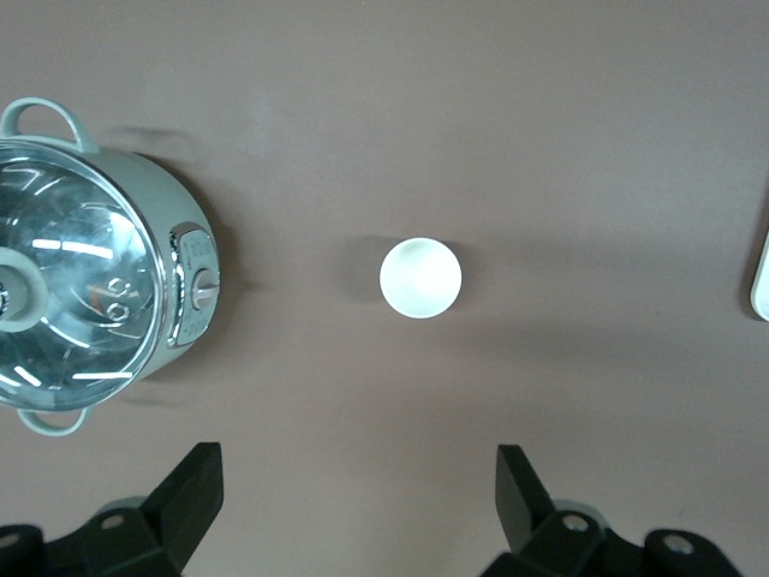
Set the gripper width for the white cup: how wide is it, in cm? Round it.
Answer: 8 cm
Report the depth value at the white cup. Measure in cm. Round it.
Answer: 46 cm
